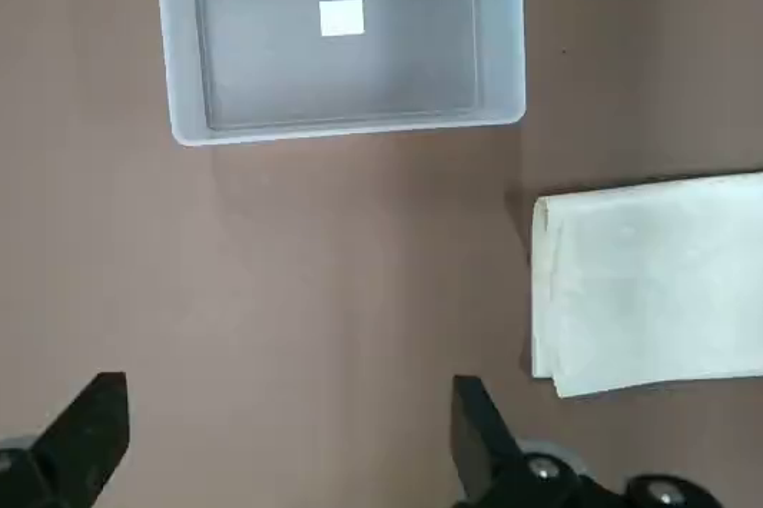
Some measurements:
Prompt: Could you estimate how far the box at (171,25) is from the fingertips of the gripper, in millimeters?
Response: Estimated at 437 mm.

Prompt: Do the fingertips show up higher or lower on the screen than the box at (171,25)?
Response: The fingertips are lower in the image.

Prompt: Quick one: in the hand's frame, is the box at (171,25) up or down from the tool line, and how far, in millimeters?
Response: It's 169 mm up in the gripper's frame.

